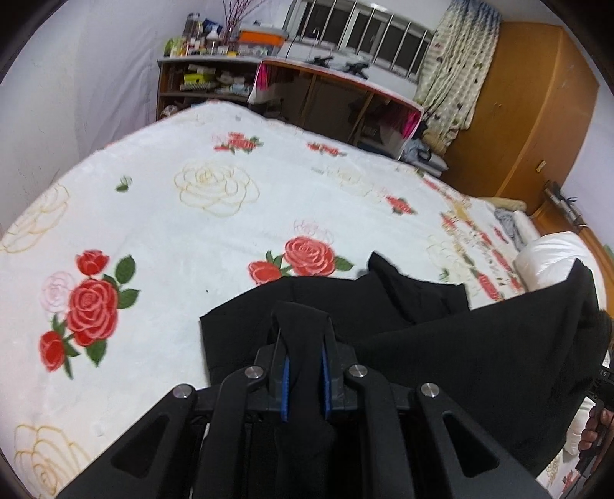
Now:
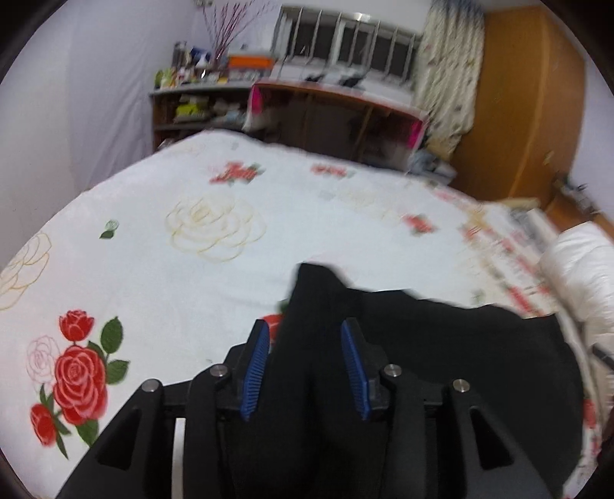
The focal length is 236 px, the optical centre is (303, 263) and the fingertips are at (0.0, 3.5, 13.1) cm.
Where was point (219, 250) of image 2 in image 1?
[220, 207]
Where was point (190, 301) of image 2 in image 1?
[194, 245]
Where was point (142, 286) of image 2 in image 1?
[153, 232]
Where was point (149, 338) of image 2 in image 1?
[157, 273]
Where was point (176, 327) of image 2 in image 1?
[181, 264]
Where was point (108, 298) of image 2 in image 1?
[122, 241]
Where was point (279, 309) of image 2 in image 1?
[266, 258]
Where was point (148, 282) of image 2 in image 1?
[158, 229]
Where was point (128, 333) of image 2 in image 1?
[140, 268]
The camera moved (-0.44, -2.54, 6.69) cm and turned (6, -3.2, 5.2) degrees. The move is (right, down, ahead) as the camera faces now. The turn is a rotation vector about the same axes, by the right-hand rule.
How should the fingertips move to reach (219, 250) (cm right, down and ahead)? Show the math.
In image 1: (220, 207)
Lens distortion: too large to triangulate
Depth by eye ≈ 34.8 cm
Right of the camera ≈ -12.9 cm
Down from the camera ≈ -2.1 cm
Offset = (right, down, depth) − fingertips = (-12.9, -2.1, 34.8) − (0.0, 3.5, 13.1) = (-12.9, -5.6, 21.7) cm
Between the fingers? no
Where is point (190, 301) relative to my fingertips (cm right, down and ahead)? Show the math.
In image 1: (194, 245)
Lens distortion: too large to triangulate
Depth by eye ≈ 26.6 cm
Right of the camera ≈ -14.0 cm
Down from the camera ≈ 4.6 cm
Offset = (right, down, depth) − fingertips = (-14.0, 4.6, 26.6) − (0.0, 3.5, 13.1) = (-14.0, 1.1, 13.5) cm
Between the fingers? no
